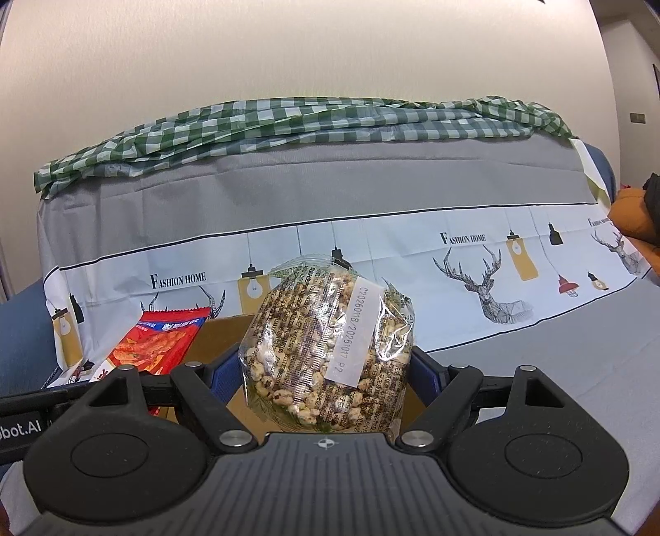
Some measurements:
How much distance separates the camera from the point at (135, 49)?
564 mm
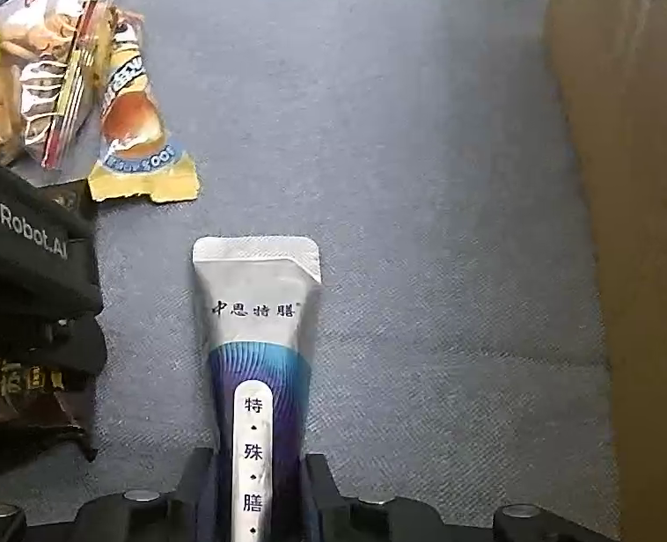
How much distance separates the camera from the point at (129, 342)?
197 mm
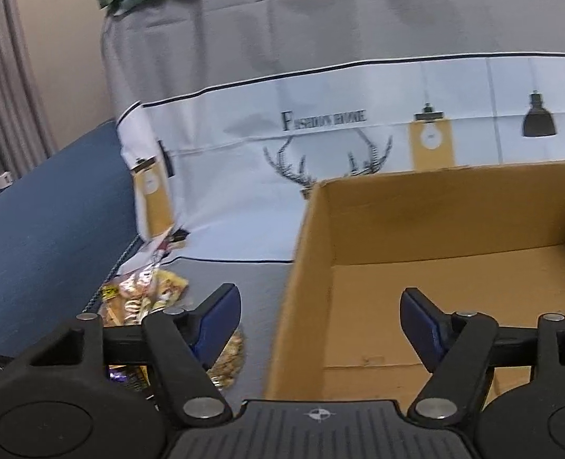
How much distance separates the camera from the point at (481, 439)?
47 mm
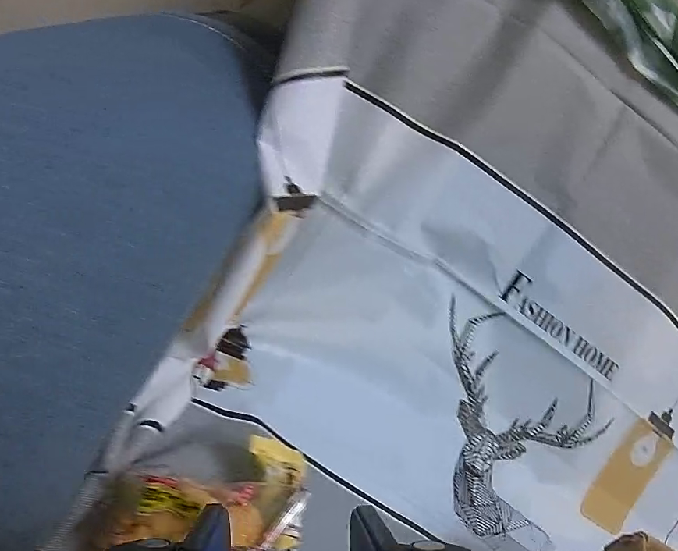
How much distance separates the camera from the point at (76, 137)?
211 mm
